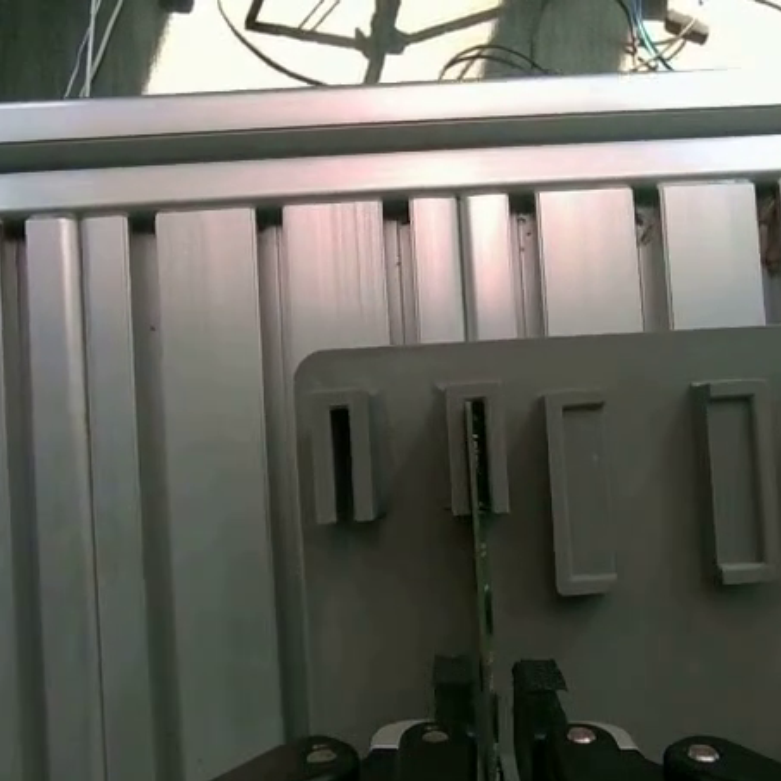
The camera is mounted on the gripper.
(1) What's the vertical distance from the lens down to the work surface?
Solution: About 0.210 m
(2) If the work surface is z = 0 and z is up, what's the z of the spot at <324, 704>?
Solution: About 0.000 m
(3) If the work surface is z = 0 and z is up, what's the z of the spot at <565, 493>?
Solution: About 0.015 m
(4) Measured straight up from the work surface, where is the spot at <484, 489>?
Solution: About 0.024 m
